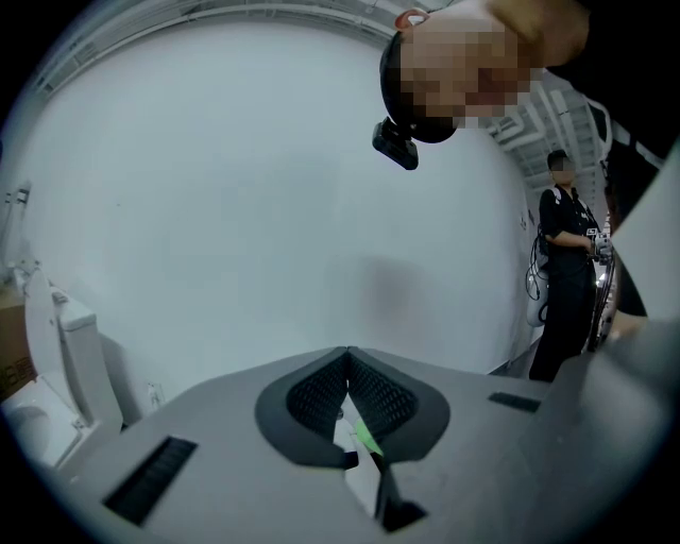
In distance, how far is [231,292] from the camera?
0.375m

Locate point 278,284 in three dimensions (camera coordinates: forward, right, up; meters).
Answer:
(0.417, -0.175, -0.038)

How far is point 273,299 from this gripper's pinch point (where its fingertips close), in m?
0.363

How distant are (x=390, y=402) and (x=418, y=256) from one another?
50.7cm

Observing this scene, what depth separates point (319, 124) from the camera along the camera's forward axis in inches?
16.99

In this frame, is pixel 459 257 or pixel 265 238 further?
pixel 459 257

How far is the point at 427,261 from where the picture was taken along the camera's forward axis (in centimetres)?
51.4

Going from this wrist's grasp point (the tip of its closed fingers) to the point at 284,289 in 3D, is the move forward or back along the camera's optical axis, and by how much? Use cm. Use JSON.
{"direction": "forward", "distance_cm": 31.2}

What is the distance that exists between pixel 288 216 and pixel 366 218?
22.7cm

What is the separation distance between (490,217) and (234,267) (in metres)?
0.995

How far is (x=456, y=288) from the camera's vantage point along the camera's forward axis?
0.539 meters

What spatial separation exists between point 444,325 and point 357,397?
0.597 m

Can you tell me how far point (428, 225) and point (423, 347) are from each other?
446 mm

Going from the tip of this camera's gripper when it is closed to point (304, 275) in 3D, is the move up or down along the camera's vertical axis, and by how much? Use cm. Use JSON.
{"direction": "up", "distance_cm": 3.8}

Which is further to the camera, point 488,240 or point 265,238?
point 488,240

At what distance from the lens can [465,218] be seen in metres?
0.539

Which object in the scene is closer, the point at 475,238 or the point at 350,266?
the point at 350,266

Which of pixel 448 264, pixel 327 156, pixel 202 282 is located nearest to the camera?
pixel 202 282

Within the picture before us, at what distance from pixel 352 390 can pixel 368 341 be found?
0.421 m

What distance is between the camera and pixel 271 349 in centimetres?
41.3

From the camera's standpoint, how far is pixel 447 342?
560 millimetres

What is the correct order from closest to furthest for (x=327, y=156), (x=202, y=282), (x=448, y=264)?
(x=202, y=282) < (x=327, y=156) < (x=448, y=264)

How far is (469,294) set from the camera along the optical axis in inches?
21.83

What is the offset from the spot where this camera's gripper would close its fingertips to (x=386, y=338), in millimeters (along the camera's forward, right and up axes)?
(386, 132, -171)

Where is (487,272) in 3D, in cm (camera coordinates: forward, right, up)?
(55.2, 61.3, -1.0)

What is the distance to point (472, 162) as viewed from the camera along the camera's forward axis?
0.545 meters

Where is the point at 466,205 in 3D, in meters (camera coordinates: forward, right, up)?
(0.539, 0.506, 0.266)
